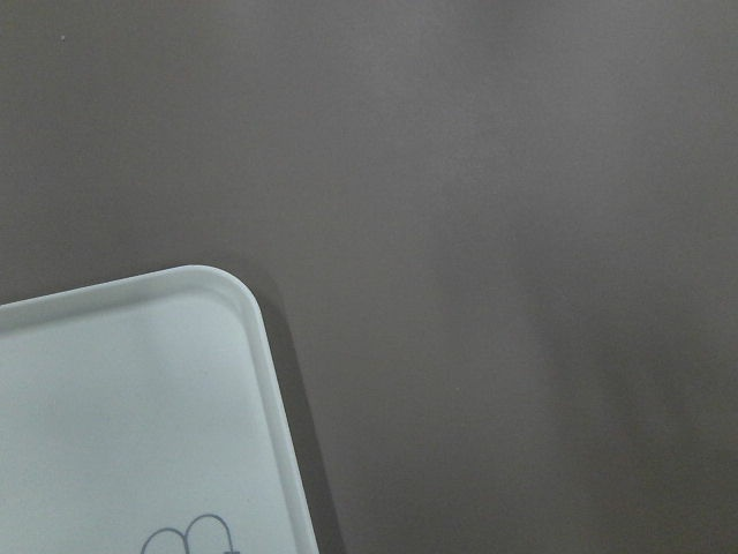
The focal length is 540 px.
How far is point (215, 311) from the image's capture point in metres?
0.284

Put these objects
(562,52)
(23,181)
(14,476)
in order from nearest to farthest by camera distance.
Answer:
(14,476) < (23,181) < (562,52)

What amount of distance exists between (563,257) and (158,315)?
0.233 metres

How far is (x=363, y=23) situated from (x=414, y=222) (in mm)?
138

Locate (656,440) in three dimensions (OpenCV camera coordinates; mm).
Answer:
(162, 91, 303)

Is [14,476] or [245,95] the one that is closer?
[14,476]

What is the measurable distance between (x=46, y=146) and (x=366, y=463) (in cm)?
24.4

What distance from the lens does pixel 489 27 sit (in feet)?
1.182

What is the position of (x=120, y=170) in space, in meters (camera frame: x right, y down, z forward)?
(-0.138, -0.061, 0.297)

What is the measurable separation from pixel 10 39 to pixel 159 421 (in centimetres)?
23.7

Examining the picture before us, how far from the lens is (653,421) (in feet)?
1.002

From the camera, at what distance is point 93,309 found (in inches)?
10.79

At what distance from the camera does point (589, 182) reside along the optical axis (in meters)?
0.340

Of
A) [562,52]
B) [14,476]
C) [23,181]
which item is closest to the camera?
[14,476]

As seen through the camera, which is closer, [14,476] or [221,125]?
[14,476]

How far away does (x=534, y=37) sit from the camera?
36.4 centimetres

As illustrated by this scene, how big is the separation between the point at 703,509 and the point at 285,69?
351 mm

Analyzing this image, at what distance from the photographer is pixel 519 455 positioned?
0.948 ft

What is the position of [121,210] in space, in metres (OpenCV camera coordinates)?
(-0.135, -0.038, 0.291)

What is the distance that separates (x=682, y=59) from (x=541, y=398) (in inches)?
10.57

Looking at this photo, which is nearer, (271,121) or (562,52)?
(271,121)

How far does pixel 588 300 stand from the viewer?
1.046 ft

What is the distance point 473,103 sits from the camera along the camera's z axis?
1.124 feet
